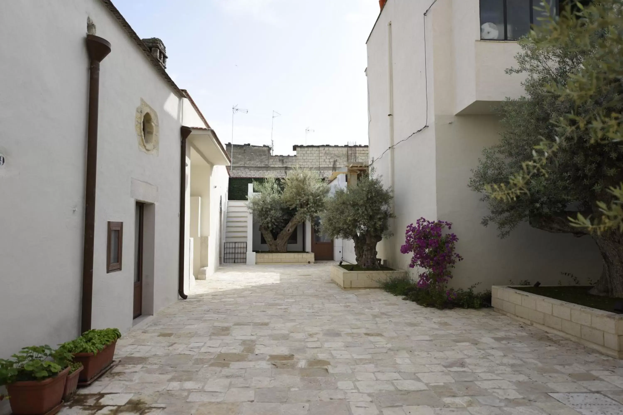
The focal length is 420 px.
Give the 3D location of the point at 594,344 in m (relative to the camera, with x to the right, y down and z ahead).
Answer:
(3.35, 1.63, 5.02)

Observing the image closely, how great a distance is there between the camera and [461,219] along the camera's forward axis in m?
8.06

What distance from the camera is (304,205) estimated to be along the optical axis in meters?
17.6

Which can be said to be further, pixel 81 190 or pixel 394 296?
pixel 394 296

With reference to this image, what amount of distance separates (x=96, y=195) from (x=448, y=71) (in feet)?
21.5

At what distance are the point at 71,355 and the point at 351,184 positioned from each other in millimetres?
11352

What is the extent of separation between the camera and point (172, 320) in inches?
261

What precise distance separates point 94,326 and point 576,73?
6469 mm

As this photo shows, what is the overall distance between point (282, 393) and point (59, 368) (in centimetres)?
177

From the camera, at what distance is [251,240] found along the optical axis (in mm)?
17422

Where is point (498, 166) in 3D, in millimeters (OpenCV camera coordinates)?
(2973, -656, 6746)

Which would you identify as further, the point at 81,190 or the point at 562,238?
the point at 562,238

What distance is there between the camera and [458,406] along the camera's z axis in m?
3.42

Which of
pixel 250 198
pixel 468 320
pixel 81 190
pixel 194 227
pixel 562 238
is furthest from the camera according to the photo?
pixel 250 198

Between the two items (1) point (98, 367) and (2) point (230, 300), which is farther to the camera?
(2) point (230, 300)

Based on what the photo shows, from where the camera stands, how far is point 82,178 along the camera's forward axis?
173 inches

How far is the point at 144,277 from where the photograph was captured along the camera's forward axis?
6902 millimetres

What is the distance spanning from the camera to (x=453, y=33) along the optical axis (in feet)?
26.5

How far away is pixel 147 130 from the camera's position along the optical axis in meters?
6.81

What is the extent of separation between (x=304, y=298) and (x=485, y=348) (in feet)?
14.4

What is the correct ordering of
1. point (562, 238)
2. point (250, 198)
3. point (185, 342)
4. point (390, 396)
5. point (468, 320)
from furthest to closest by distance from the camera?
point (250, 198), point (562, 238), point (468, 320), point (185, 342), point (390, 396)

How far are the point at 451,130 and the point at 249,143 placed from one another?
19689mm

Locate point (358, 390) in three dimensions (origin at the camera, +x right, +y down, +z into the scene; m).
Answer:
(0.42, 1.63, 3.78)
